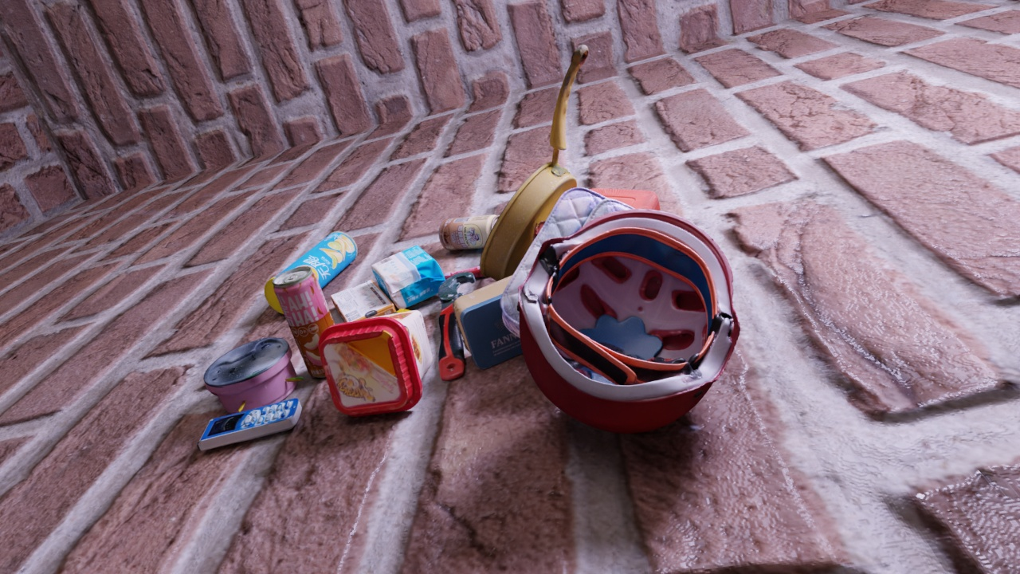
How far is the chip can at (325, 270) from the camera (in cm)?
132.8
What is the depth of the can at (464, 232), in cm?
130.6
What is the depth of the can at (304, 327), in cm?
99.5
